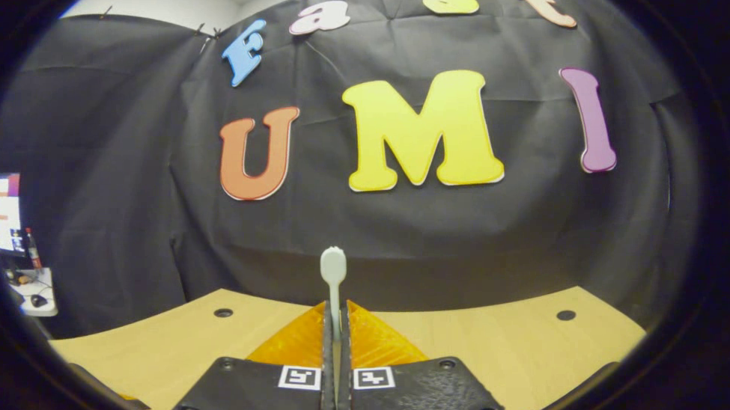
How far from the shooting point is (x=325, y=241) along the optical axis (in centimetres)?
58.6

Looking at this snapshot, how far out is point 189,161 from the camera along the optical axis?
737 millimetres

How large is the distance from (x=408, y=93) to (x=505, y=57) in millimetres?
329

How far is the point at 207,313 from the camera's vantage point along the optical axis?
50.3 centimetres

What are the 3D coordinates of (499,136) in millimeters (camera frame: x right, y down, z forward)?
(318, -176, 480)

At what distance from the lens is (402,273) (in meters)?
0.542

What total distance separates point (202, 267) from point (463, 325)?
32.93 inches

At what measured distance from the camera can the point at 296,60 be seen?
66.0 cm

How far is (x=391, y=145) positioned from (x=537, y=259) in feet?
1.610

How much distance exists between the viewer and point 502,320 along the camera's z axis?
43.5cm

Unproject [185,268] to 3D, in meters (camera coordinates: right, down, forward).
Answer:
(-0.689, 0.292, 0.714)

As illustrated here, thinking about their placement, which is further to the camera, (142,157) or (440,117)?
(142,157)

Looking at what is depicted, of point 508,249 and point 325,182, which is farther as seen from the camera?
point 325,182

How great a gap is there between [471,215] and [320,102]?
53.0 centimetres

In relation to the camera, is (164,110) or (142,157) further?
(164,110)

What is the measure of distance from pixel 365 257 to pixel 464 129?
41.8cm

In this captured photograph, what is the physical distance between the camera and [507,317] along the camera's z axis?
0.441 metres

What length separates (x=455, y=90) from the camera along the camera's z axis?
513mm

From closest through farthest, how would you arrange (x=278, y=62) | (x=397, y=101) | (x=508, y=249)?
(x=508, y=249) → (x=397, y=101) → (x=278, y=62)

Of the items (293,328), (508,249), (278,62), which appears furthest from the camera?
(278,62)

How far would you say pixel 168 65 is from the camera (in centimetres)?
66.9

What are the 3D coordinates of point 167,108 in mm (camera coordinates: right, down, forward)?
(-871, -488, 713)

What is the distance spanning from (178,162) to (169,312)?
25.77 inches
